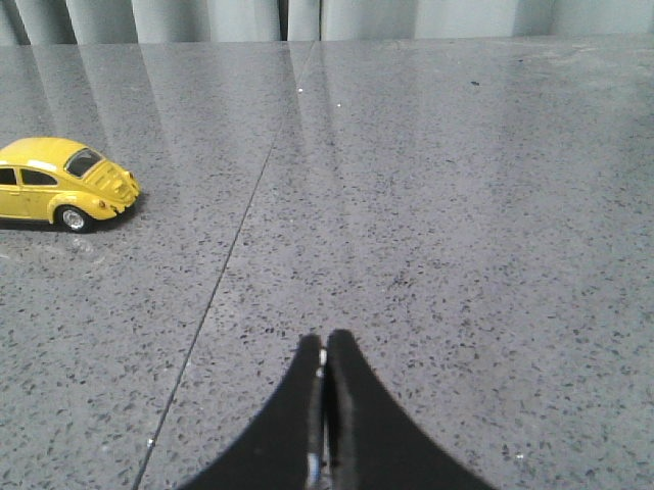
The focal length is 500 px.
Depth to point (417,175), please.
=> Maybe 31.9 cm.
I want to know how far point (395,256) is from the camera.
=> The camera is 24.6 cm from point (395,256).
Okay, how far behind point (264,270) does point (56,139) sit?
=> About 4.3 cm further away.
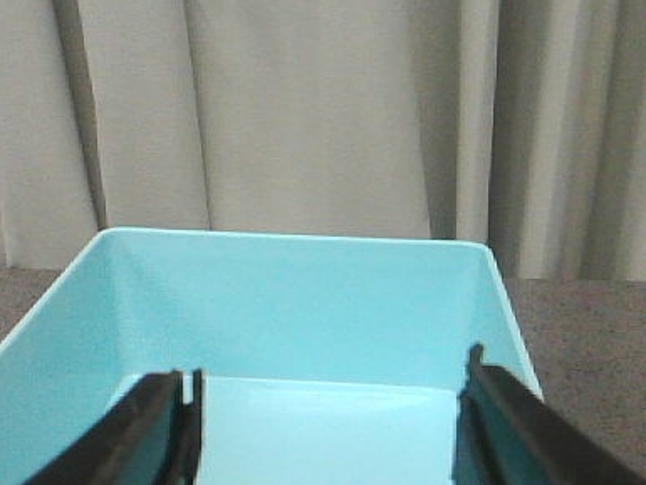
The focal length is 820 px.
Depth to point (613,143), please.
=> Maybe 70.9 cm.
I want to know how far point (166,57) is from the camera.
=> The camera is 62.7 cm from point (166,57).
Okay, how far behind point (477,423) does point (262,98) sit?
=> About 55.6 cm further away.
